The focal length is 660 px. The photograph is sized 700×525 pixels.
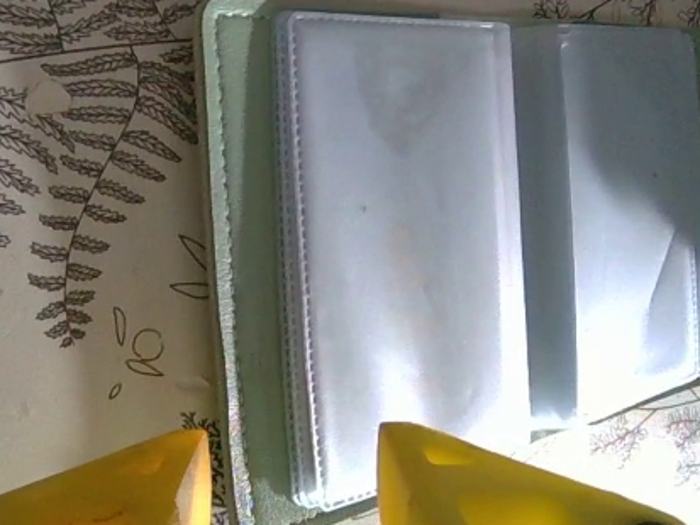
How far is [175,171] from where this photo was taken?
4.71 inches

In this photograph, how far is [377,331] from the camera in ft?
0.440

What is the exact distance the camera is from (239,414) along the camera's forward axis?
0.125 m

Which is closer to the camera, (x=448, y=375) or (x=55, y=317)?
(x=55, y=317)

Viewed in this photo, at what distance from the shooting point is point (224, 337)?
0.395ft

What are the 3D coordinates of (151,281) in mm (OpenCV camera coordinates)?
(-36, 4, 119)

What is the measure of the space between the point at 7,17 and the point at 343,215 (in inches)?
2.70

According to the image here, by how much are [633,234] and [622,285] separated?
13mm

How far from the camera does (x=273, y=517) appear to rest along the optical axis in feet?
0.429

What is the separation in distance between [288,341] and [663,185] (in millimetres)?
114

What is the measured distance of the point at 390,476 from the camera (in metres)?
0.085

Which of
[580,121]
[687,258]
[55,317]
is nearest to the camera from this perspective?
[55,317]

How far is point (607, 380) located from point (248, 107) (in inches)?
4.52

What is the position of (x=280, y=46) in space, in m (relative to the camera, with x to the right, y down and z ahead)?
(-0.013, -0.039, 0.118)

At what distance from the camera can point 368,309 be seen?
0.132m

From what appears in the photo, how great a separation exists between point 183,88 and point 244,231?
29 millimetres

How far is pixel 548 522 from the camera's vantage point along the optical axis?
7.4 centimetres

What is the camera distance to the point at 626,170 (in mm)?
171

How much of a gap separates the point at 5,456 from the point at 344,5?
108mm

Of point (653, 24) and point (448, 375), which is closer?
point (448, 375)

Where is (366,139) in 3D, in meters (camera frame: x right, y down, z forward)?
(0.003, -0.024, 0.129)

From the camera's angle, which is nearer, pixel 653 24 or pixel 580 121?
pixel 580 121

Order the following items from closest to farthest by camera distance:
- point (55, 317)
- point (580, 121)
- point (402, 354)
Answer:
1. point (55, 317)
2. point (402, 354)
3. point (580, 121)
